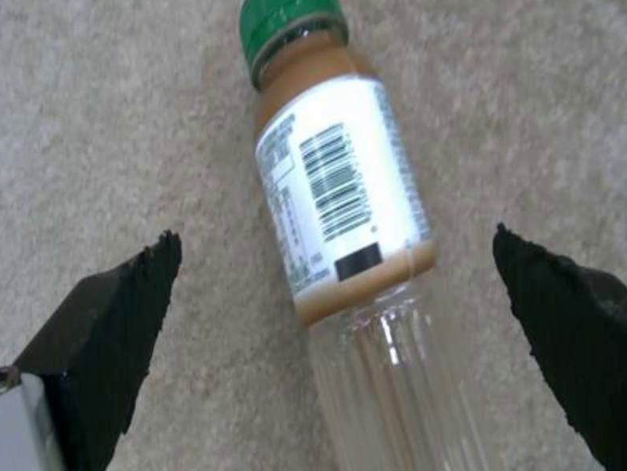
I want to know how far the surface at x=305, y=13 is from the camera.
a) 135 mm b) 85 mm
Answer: a)
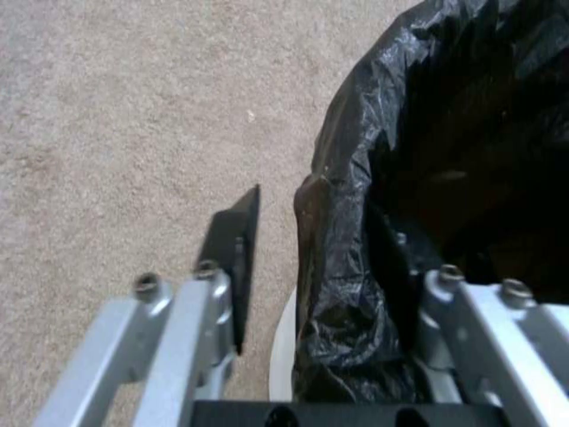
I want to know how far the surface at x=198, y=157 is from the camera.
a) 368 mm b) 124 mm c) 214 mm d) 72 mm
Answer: a)
